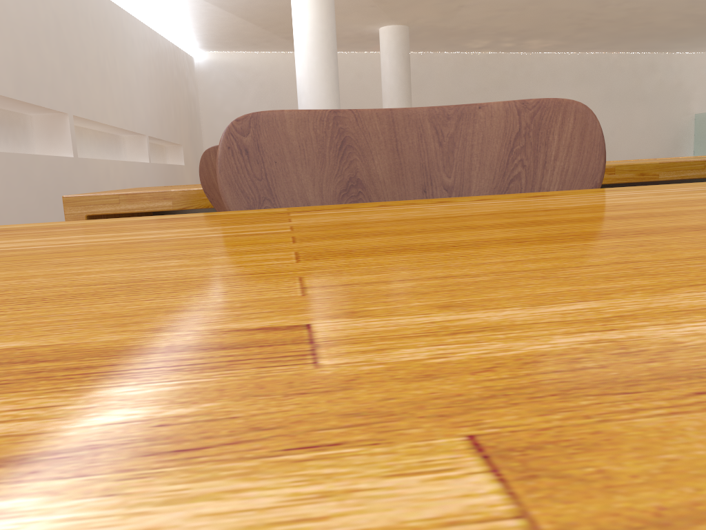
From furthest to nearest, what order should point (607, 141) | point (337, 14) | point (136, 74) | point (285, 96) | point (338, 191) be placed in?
point (607, 141) > point (285, 96) > point (337, 14) > point (136, 74) > point (338, 191)

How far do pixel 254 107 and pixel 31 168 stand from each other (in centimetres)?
742

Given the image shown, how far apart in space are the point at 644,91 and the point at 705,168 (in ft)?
35.1

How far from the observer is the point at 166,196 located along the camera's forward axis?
144 cm

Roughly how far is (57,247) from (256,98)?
410 inches

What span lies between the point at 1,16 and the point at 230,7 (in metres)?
4.89

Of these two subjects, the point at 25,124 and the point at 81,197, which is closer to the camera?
the point at 81,197

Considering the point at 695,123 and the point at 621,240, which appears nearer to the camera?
the point at 621,240

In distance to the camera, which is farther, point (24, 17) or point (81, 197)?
point (24, 17)

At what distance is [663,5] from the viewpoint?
8.04 meters

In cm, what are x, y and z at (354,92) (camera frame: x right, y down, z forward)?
(2, -292, 1035)

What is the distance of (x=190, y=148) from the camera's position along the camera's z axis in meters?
8.73

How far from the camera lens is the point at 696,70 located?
10999 millimetres

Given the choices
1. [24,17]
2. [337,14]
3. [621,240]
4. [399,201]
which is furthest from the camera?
[337,14]

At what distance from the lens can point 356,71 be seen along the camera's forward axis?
10.3 meters

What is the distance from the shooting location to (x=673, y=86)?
36.1ft

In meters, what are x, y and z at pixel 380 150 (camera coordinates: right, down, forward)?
(0.03, -0.11, 0.61)

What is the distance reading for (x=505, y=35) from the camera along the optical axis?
944 cm

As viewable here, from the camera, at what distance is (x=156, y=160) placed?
7329 millimetres

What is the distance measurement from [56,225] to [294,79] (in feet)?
33.9

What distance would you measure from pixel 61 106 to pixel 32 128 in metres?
0.26

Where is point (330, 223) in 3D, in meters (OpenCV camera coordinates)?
(-0.01, -0.02, 0.30)

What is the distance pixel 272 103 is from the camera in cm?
1023
